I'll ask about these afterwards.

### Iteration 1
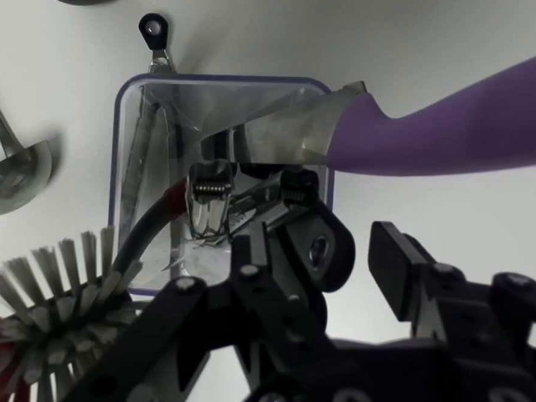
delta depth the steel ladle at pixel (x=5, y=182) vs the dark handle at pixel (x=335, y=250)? 6.0 inches.
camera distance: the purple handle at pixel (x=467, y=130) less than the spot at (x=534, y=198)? Yes.

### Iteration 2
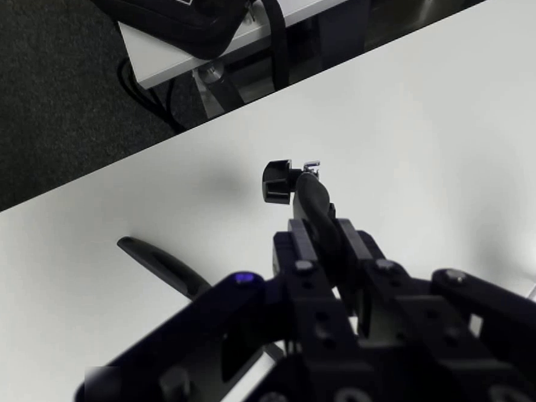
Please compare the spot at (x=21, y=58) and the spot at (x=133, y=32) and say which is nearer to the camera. The spot at (x=133, y=32).
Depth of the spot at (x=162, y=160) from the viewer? 20.1 inches.
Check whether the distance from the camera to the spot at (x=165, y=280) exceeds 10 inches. Yes.

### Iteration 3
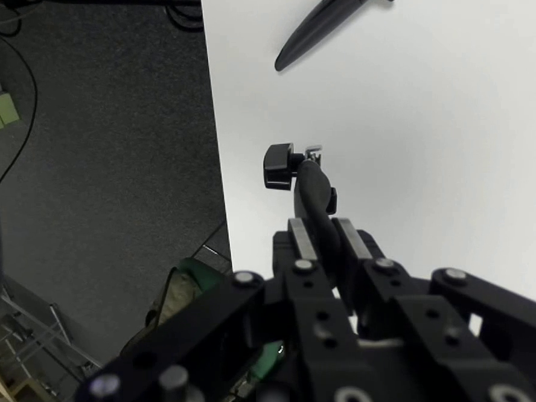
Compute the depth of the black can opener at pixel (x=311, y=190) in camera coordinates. 7.5 inches.
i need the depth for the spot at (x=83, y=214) 98.8 inches.
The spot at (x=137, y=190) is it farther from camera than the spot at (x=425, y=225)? Yes.
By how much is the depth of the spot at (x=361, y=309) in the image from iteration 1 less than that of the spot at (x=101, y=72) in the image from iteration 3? 54.7 inches.
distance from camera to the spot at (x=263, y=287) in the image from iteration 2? 4.8 inches.
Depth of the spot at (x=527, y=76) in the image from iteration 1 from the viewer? 4.1 inches.
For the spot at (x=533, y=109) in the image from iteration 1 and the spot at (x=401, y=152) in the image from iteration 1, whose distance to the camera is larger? The spot at (x=401, y=152) in the image from iteration 1.
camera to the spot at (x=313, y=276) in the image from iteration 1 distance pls 6.0 inches.
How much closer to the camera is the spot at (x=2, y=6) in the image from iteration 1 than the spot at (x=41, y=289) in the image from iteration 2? 5.9 inches.
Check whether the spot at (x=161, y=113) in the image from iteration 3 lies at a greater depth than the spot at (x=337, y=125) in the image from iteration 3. Yes.
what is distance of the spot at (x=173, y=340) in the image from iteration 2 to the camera 3.8 inches.
